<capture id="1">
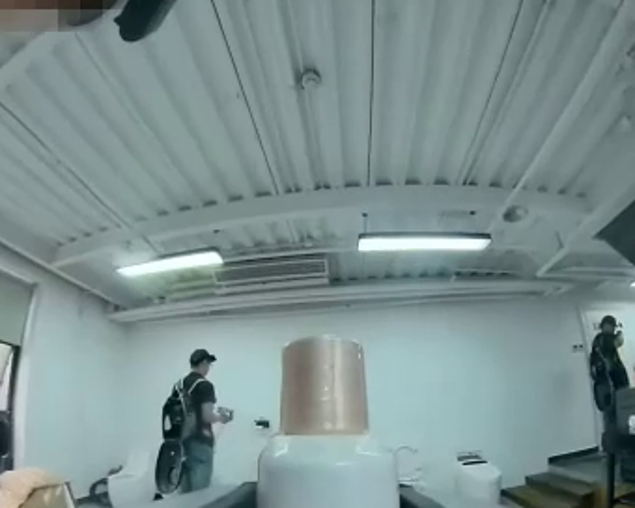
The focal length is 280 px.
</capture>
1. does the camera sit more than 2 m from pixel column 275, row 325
Yes.
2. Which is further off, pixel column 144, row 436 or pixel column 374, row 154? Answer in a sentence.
Pixel column 144, row 436 lies farther out.
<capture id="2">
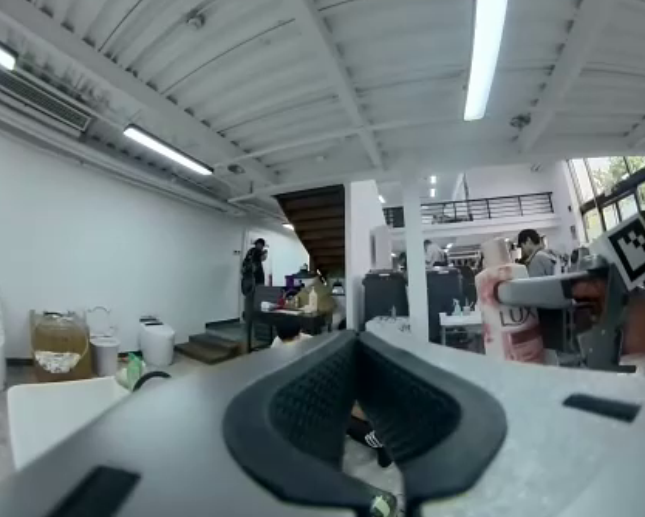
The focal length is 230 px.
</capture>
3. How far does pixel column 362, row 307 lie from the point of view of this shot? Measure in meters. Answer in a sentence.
I'd estimate 3.43 m.
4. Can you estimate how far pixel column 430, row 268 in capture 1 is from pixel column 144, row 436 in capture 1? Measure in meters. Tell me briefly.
Just about 4.45 m.
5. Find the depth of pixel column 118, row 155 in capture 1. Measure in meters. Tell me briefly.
Maybe 1.90 m.
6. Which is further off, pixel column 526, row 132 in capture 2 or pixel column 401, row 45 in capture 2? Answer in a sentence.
The more distant is pixel column 526, row 132 in capture 2.
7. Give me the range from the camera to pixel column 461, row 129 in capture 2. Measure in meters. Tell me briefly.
Looks like 2.16 m.
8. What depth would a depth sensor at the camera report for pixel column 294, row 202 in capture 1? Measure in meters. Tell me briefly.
Somewhere near 2.32 m.
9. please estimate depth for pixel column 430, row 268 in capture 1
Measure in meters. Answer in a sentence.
It's 3.46 m away.
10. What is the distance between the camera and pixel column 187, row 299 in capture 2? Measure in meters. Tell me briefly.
4.07 m or so.
